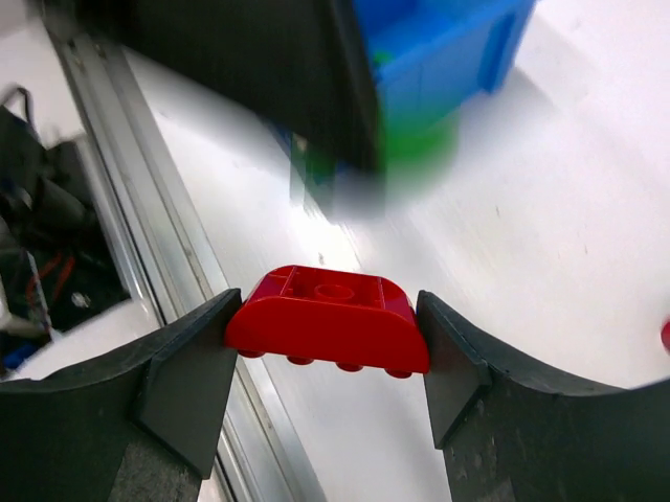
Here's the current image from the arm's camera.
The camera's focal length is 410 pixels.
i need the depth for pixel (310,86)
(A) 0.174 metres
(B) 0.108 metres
B

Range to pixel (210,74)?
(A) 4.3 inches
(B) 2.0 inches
A

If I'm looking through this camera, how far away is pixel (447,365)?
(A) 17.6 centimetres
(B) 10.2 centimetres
B

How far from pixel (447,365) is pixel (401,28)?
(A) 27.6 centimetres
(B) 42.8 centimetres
B

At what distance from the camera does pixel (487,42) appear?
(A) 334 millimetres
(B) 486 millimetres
A

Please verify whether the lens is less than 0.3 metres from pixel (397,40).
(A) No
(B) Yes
A

